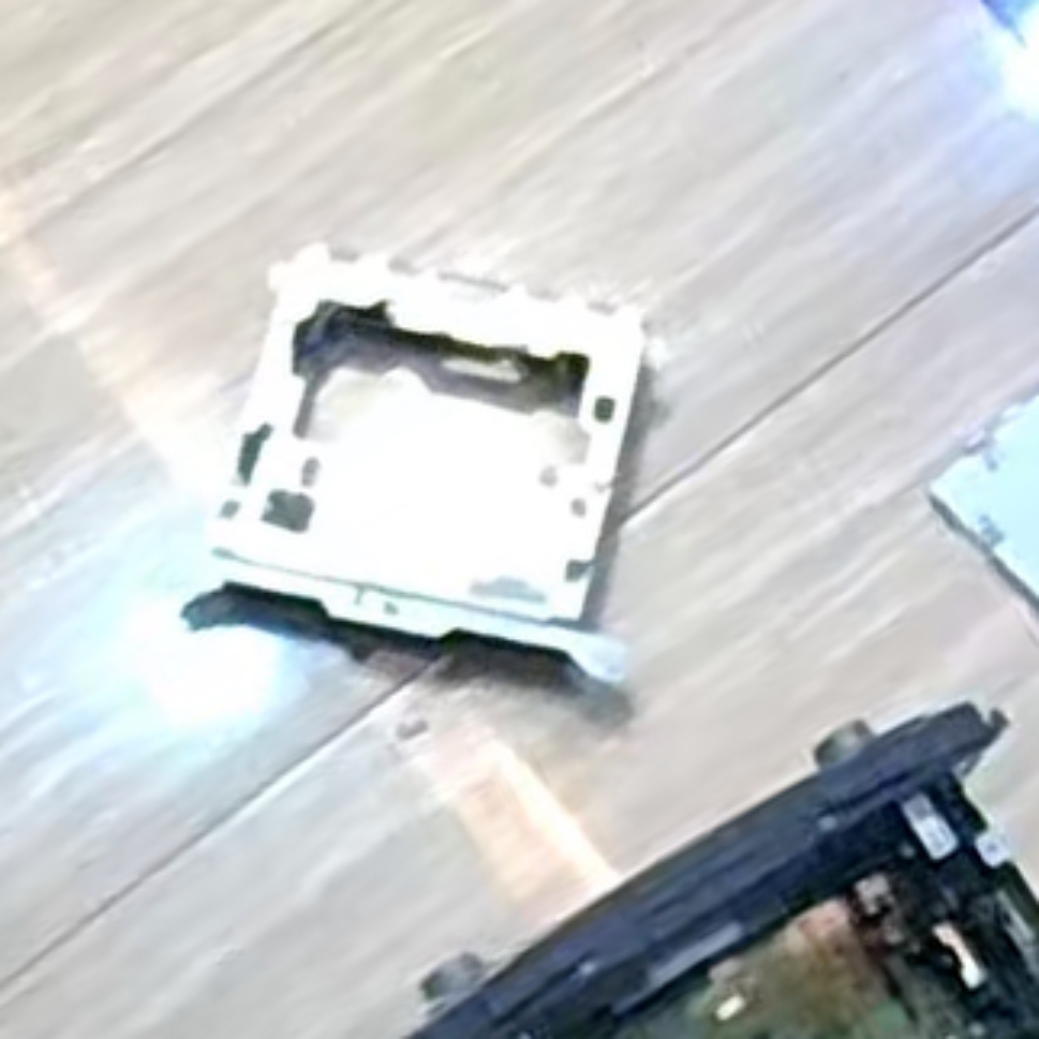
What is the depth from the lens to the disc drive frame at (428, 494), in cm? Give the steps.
Opposite edges: (236, 421), (623, 500)
Real span across the line of sight ≈ 14.8 cm
Span in the image = √((623 - 236)² + (500 - 421)²) = 395 px
Focal length ≈ 2220 px
Distance from the camera = focal length · real span / span in the image = 2220 · 14.8 / 395 = 83.2 cm
